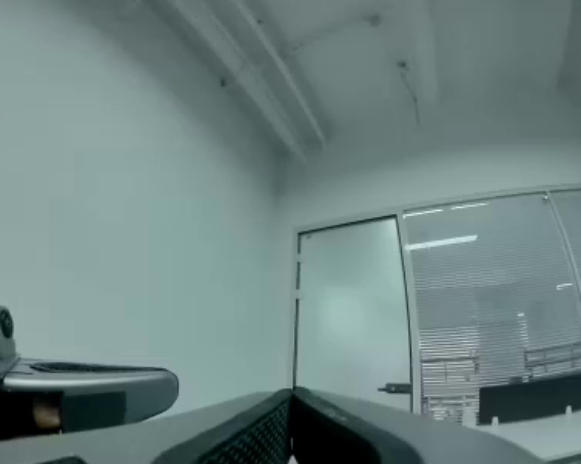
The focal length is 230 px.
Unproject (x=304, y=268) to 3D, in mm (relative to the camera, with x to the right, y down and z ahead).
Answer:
(125, 332, 2076)

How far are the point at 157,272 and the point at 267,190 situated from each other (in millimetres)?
1559

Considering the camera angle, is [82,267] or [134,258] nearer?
[82,267]

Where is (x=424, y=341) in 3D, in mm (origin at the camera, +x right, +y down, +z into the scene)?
(923, 721, 1333)

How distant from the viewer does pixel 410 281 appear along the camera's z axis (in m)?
1.572

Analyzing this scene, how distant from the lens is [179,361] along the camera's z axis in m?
1.094

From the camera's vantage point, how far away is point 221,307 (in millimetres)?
1502

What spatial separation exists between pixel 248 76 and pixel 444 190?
1898mm

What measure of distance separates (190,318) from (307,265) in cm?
113.0

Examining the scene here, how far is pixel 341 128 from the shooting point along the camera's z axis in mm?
2681

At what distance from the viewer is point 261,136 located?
2.665 meters

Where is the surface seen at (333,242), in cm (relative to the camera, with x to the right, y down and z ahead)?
(38.5, 9.2, 205.7)

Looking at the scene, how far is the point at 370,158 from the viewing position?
227.0 cm

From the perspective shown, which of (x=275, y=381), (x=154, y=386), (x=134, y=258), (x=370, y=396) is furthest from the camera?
(x=275, y=381)

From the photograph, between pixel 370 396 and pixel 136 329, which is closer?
pixel 136 329

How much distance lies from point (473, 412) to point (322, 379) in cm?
109.9

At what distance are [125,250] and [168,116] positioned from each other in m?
0.995

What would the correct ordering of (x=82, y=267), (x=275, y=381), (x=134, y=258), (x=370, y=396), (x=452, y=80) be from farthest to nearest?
(x=452, y=80)
(x=275, y=381)
(x=370, y=396)
(x=134, y=258)
(x=82, y=267)

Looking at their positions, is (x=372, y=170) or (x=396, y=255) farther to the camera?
(x=372, y=170)

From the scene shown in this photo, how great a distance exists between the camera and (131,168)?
3.802ft

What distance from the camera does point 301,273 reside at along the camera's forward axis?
2072mm

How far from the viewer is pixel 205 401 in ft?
3.725

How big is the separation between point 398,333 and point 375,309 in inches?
9.92
